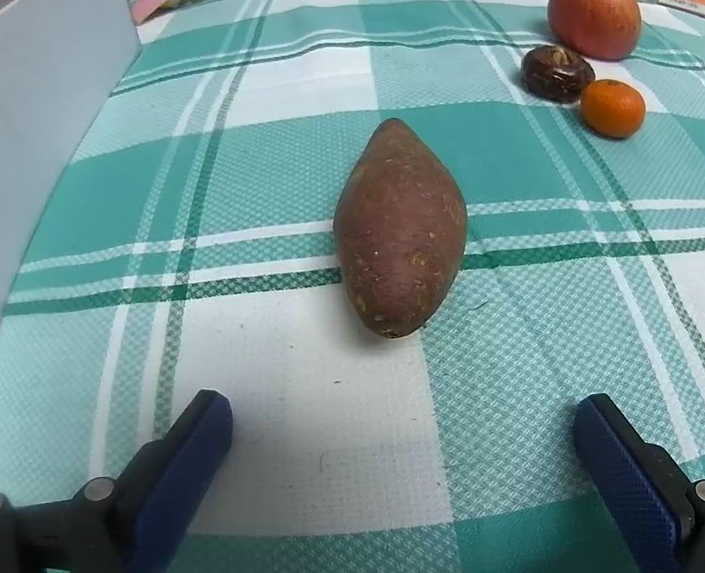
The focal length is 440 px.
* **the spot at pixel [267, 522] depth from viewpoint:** 0.10 m
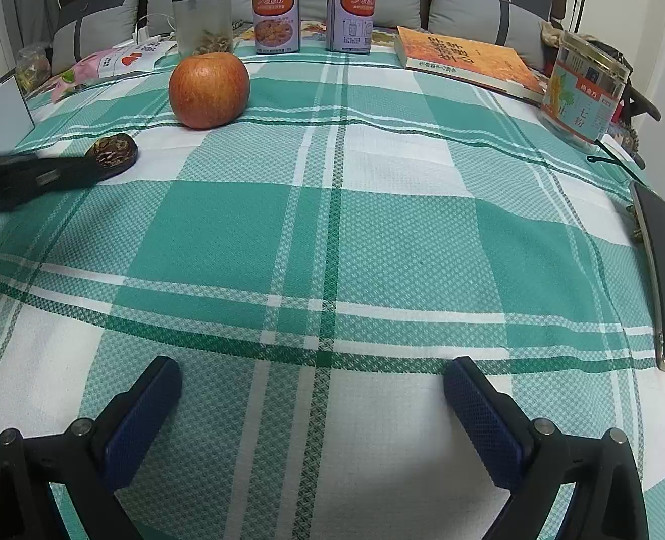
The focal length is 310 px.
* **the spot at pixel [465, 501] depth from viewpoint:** 0.08 m
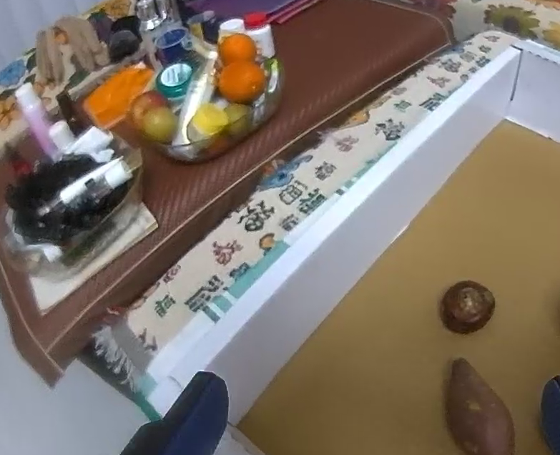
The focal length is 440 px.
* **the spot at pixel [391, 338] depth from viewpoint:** 0.33 m
